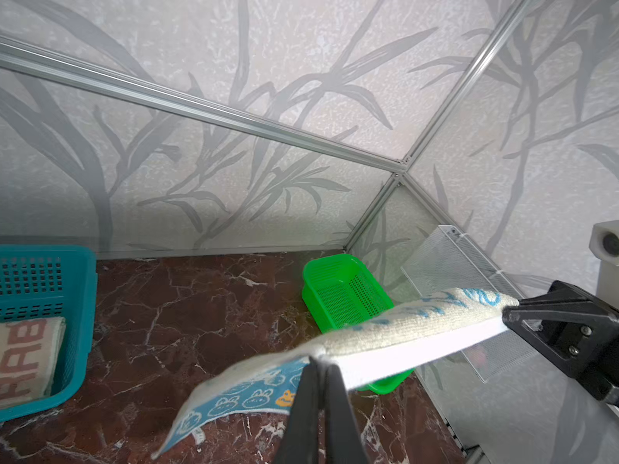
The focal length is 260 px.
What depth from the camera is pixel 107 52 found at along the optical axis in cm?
41.7

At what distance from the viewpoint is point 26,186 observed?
49.8 cm

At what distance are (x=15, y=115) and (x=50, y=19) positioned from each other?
15.3 cm

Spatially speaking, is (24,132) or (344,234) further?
(344,234)

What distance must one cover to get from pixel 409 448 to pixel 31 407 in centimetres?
72.4

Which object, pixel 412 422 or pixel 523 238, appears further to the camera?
pixel 412 422

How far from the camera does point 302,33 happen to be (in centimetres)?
50.4

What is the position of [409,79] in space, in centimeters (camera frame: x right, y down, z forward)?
(26.3, -37.4, 67.1)

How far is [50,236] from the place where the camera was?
0.577 meters

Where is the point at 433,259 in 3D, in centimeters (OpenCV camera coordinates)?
(34.9, 7.2, 71.5)

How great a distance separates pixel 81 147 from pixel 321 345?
0.598 meters

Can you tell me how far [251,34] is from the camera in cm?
47.6

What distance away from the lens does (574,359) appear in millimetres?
229

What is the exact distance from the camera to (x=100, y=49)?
0.412m

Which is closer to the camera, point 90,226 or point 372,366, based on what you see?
point 372,366

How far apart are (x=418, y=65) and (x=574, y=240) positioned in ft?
1.766

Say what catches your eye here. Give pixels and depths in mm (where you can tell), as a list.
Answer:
- green mesh basket [346,289]
- teal basket [20,277]: 485 mm

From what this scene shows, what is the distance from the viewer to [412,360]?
0.125 m
